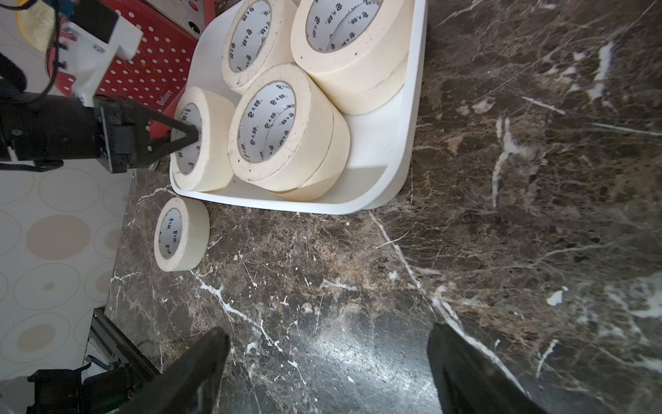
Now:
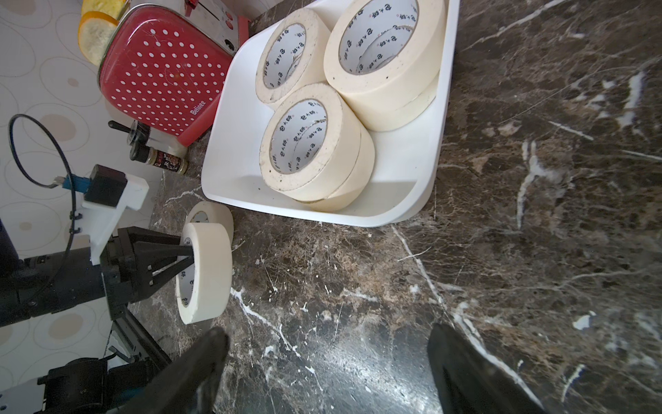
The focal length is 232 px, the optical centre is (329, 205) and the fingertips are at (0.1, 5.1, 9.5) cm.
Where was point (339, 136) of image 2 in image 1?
[308, 120]
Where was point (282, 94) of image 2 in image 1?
[249, 77]
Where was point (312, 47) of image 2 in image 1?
[278, 24]
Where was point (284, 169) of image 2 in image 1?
[255, 158]
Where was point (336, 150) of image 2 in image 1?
[305, 134]
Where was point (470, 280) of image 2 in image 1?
[448, 263]
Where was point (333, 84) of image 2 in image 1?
[301, 63]
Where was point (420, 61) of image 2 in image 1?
[389, 35]
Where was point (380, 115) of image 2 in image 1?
[352, 97]
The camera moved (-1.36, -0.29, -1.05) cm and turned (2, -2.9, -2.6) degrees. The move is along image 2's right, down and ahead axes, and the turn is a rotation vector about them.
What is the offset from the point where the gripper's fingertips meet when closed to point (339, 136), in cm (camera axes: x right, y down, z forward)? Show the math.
In image 1: (308, 120)
Lens distortion: small
With the camera's turn undone = (308, 120) rotated by (-2, 2.9, 2.6) degrees = (324, 129)
Parallax in x = 324 - 339 = -15 px
Pixels from centre = 324 - 329 = -5 px
Depth = (focal length * move right - pixels from centre * move ahead) / parallax = (232 * (-1.36) - (-5) * (-1.05)) / (-15) = (-315.52 - 5.25) / (-15) = -320.77 / (-15) = 21.4 cm
Right of the camera ≈ 0.9 cm
Down from the camera ≈ -5.9 cm
From the fingertips = (right, down, depth) - fingertips = (0.9, -5.9, 21.4) - (0.1, 5.1, 9.5) = (0.8, -11.0, 11.9) cm
Would the fingertips close on that exact spot? no
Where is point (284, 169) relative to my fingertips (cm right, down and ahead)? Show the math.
In image 1: (255, 158)
Lens distortion: small
With the camera's turn undone = (255, 158) rotated by (-2, 2.9, 2.6) degrees = (270, 164)
Parallax in x = 270 - 284 = -14 px
Pixels from centre = 270 - 329 = -59 px
Depth = (focal length * move right - pixels from centre * move ahead) / parallax = (232 * (-1.36) - (-59) * (-1.05)) / (-14) = (-315.52 - 61.95) / (-14) = -377.47 / (-14) = 27.0 cm
Right of the camera ≈ -5.2 cm
Down from the camera ≈ -3.9 cm
From the fingertips = (right, down, depth) - fingertips = (-5.2, -3.9, 27.0) - (0.1, 5.1, 9.5) = (-5.3, -9.0, 17.5) cm
Would the fingertips close on that exact spot? no
